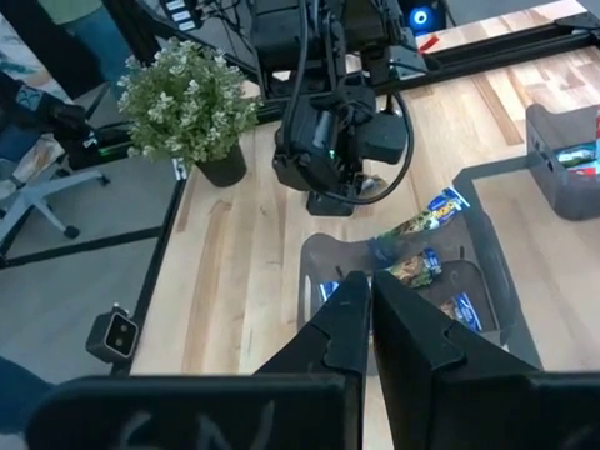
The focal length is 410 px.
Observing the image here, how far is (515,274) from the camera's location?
0.423 meters

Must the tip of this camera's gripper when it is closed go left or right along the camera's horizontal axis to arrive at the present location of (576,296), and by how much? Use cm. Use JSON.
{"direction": "right", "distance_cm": 26.0}

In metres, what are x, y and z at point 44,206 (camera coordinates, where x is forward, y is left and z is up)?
(2.220, 1.317, 0.095)

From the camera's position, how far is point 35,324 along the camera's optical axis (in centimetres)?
182.3

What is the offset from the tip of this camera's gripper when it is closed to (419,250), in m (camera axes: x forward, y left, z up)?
(0.349, -0.117, -0.012)

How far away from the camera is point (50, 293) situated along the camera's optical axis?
1.930 m

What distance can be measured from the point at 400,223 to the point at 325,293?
143mm

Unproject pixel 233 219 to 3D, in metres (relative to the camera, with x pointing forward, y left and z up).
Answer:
(0.625, 0.099, 0.009)

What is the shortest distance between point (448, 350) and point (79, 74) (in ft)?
12.025

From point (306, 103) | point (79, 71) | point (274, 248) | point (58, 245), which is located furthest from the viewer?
point (79, 71)

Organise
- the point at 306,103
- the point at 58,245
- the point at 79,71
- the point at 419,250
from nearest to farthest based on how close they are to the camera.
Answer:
the point at 306,103, the point at 419,250, the point at 58,245, the point at 79,71

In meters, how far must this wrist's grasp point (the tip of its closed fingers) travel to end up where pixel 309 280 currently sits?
0.331

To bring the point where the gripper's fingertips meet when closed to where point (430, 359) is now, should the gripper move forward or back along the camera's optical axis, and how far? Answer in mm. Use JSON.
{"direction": "back", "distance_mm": 46}

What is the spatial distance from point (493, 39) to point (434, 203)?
1.345 feet

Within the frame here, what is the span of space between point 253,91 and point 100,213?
168.9 cm

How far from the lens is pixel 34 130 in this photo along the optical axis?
77.8cm

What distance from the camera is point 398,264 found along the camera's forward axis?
1.490 feet

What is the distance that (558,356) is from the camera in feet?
1.174

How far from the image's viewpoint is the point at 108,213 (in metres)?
2.211

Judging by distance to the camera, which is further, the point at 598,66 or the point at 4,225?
the point at 4,225

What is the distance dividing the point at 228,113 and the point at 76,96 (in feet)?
10.523

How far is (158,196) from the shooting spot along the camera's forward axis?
216.9 centimetres

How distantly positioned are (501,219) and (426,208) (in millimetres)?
91

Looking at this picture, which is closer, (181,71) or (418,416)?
(418,416)

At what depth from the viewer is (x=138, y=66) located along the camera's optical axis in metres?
0.573

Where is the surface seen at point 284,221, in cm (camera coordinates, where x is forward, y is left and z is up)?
(58.7, 2.1, 0.5)

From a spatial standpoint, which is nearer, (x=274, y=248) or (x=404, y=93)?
(x=274, y=248)
